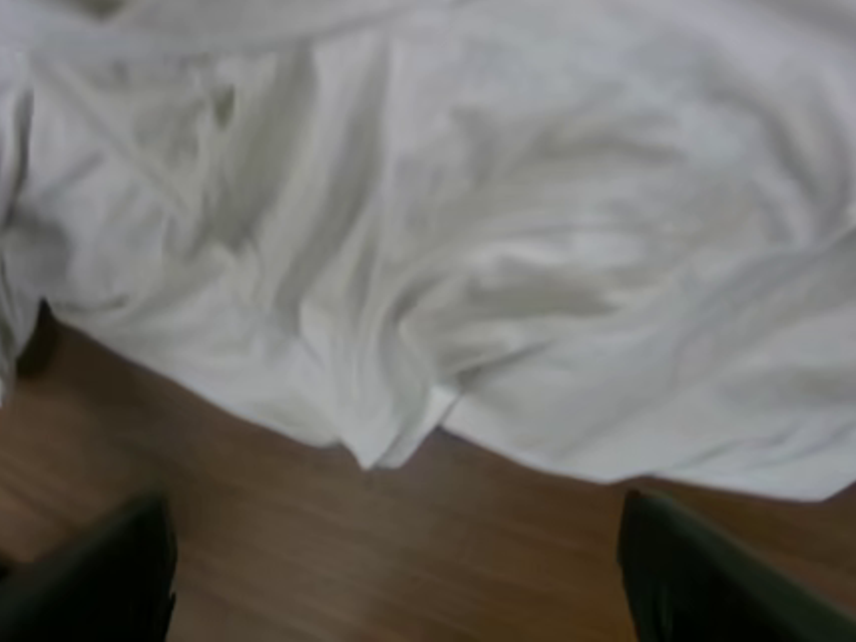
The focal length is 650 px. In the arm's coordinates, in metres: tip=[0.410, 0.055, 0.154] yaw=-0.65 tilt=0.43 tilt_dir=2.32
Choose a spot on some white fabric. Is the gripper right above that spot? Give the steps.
White fabric: pixel (579, 192)
Where the gripper would land: (596, 238)
Offset right in the image ≈ -0.009 m
Offset up in the image ≈ 0.015 m
Image right, in the arm's axes = (cos(yaw), sin(yaw)) = (cos(-0.65), sin(-0.65)) = (0.796, -0.605)
Image up, in the arm's axes = (-sin(yaw), cos(yaw)) = (0.605, 0.796)
Move = offset right × image right + offset up × image up = -0.009 × (0.796, -0.605) + 0.015 × (0.605, 0.796) = (0.002, 0.017) m
Target = tip + move = (0.410, 0.055) + (0.002, 0.017) = (0.412, 0.072) m
Length of the move = √(0.002² + 0.017²) = 0.017 m
Lined up (within 0.02 m)? 0.017 < 0.02, so yes
